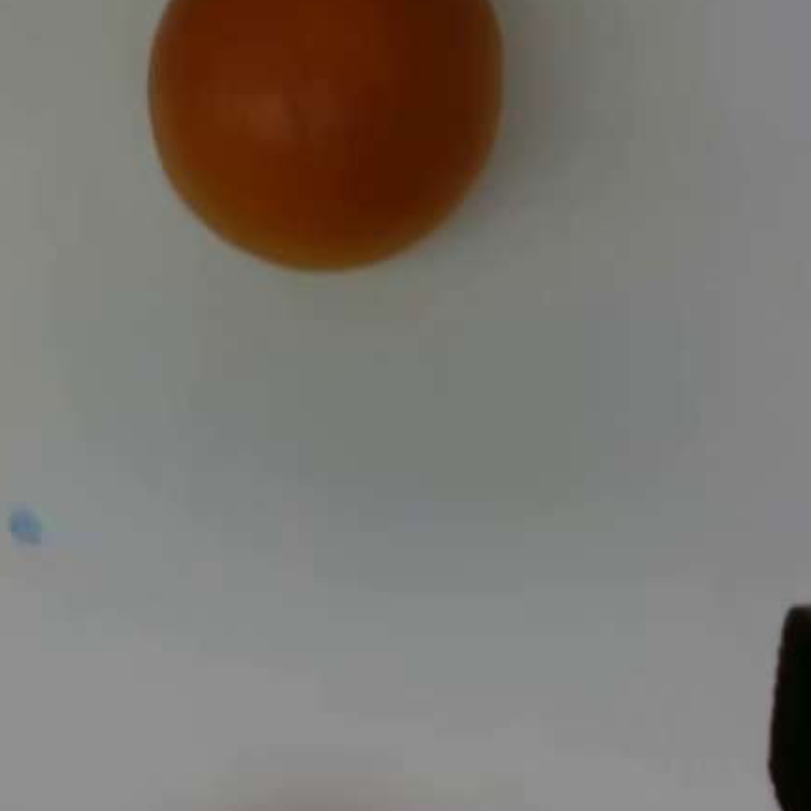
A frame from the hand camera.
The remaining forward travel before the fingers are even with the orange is 10.0 cm.
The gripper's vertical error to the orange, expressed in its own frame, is 4.5 cm up.
